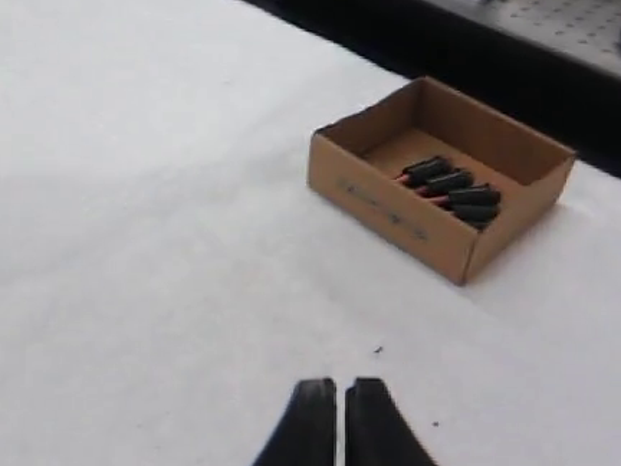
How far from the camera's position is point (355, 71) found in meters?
0.65

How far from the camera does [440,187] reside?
0.51 m

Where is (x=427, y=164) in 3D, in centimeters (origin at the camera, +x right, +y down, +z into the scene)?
(8.8, -5.1, 52.3)

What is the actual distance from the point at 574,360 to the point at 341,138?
0.747ft

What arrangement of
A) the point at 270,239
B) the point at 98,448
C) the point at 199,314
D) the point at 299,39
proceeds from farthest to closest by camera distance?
1. the point at 299,39
2. the point at 270,239
3. the point at 199,314
4. the point at 98,448

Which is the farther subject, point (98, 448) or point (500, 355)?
point (500, 355)

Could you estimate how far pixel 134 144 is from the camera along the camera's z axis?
1.767 feet

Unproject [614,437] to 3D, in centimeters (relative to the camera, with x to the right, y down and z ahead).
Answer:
(17.1, 11.5, 39.4)

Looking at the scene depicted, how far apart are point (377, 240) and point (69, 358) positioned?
0.21 meters

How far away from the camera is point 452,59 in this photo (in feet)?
2.36

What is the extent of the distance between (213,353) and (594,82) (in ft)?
1.45

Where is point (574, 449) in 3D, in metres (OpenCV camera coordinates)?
(0.145, 0.119, 0.386)

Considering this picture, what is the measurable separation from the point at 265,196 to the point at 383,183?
90mm

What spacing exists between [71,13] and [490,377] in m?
0.51

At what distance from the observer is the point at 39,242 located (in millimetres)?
457

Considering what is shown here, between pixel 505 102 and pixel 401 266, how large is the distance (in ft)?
1.01

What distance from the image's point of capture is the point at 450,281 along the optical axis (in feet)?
1.53

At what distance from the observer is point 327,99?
609 millimetres

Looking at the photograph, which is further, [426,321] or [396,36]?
[396,36]

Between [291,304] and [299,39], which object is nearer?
[291,304]

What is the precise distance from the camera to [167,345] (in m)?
0.41

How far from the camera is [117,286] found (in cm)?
43.6

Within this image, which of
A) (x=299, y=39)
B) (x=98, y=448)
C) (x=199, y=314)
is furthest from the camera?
(x=299, y=39)
